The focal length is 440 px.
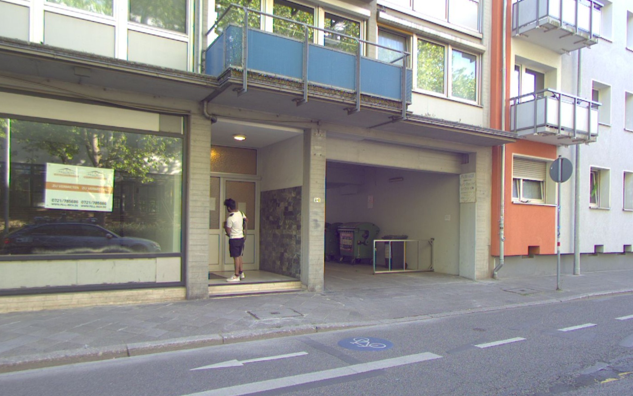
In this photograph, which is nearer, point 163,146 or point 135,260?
point 135,260

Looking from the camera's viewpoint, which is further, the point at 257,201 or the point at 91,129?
the point at 257,201

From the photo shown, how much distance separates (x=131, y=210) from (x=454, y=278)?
951cm

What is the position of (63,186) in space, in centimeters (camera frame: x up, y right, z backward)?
(18, -415, -719)

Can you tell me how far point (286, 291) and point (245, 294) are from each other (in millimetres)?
886

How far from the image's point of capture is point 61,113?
283 inches

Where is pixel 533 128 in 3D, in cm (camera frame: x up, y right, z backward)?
(175, 579, -1203)

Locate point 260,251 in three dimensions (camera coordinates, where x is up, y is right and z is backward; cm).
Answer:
(-133, -143, -1136)

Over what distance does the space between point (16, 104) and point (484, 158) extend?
1087 cm

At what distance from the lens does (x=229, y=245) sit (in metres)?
9.09

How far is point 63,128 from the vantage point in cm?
772

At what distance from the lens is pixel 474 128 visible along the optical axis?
1080 centimetres

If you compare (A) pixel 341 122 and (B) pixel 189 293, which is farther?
(A) pixel 341 122

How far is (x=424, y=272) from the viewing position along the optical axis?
12.5 metres

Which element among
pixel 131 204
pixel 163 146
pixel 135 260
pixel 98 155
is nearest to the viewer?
pixel 135 260

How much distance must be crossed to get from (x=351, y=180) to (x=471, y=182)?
202 inches

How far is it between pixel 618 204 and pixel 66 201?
1732 cm

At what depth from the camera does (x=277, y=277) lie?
932cm

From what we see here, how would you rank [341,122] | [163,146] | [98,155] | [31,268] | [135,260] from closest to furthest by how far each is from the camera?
1. [31,268]
2. [135,260]
3. [163,146]
4. [341,122]
5. [98,155]

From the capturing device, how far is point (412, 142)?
450 inches

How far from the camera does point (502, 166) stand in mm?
12617

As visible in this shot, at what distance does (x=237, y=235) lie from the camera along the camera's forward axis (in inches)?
360

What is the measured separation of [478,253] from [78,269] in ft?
32.1
